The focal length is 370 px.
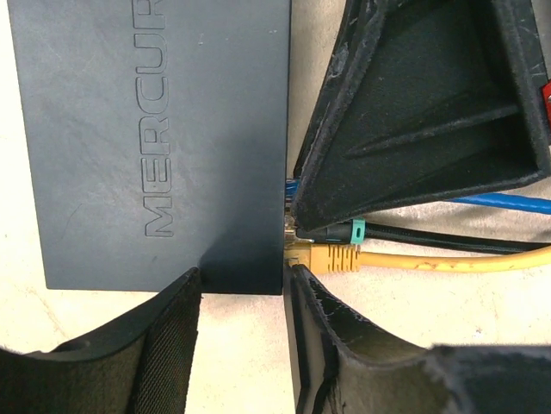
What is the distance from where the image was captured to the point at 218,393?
0.194 meters

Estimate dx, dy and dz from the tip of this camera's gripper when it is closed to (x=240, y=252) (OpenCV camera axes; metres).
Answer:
(-0.003, -0.007, 0.000)

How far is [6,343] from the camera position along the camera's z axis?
0.185m

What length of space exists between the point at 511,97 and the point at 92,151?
0.136 metres

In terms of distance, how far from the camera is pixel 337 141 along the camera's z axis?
11.8 cm

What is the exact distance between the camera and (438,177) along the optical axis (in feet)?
0.395

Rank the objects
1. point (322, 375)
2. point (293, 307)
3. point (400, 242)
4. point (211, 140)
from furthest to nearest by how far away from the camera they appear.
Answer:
point (400, 242) > point (211, 140) > point (293, 307) > point (322, 375)

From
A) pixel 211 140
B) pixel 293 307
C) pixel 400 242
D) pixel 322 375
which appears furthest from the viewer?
pixel 400 242

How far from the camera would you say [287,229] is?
160 mm

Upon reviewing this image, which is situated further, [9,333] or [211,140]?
[9,333]

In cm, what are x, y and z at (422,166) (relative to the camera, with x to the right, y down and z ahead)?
(4.8, -1.3, 12.1)

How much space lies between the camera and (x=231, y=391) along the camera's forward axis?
0.194 meters

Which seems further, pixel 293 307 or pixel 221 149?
pixel 221 149

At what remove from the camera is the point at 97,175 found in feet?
0.458

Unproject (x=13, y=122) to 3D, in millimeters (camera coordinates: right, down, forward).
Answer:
(-115, -37, 159)

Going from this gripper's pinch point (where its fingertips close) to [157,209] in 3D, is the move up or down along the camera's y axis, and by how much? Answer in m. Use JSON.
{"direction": "up", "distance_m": 0.025}

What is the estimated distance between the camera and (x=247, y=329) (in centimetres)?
18.5

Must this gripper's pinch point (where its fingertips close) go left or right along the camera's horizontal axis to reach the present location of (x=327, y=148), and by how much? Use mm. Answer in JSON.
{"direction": "right", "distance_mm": 28}

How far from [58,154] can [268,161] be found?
80 mm

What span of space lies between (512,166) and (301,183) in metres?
0.064

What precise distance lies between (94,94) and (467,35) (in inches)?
4.79

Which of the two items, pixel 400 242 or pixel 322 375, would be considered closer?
pixel 322 375

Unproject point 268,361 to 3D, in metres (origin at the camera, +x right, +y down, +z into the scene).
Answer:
(-0.004, 0.080, 0.190)

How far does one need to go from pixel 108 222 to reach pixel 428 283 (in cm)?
14.8

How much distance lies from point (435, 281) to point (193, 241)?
117mm

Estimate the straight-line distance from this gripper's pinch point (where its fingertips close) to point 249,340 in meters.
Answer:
0.057

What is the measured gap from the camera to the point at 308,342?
85 mm
